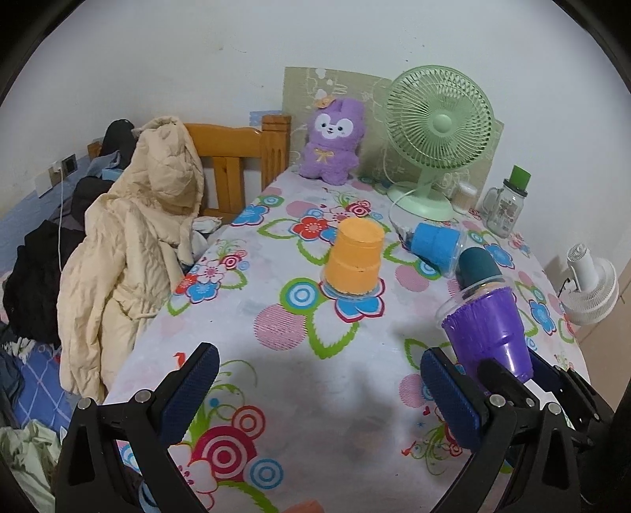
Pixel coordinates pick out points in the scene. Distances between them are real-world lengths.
* **point x=125, y=269 → point x=409, y=201 length:** 59 centimeters.
* **pixel of the blue cup:** x=436, y=243
* **can see the orange cup:** Yes.
* **closest between point x=341, y=279 and point x=278, y=444:** Point x=278, y=444.
